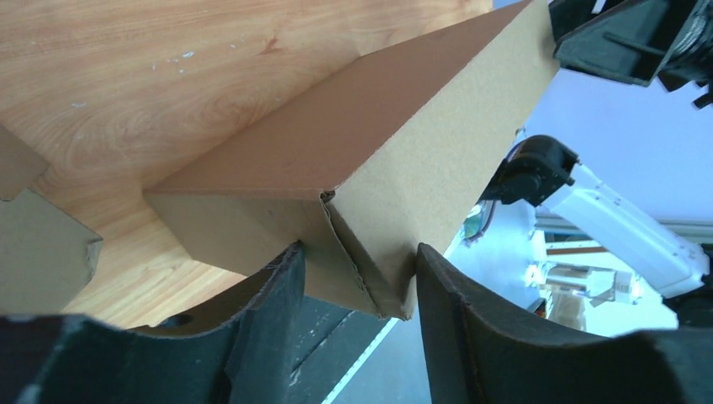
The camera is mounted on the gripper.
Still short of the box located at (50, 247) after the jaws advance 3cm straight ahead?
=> No.
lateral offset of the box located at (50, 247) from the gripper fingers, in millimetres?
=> 152mm to the left.
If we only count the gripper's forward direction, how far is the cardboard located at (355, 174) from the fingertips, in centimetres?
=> About 0.8cm.
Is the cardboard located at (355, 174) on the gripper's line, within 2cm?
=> No.
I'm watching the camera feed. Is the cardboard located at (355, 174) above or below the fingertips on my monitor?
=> Above.
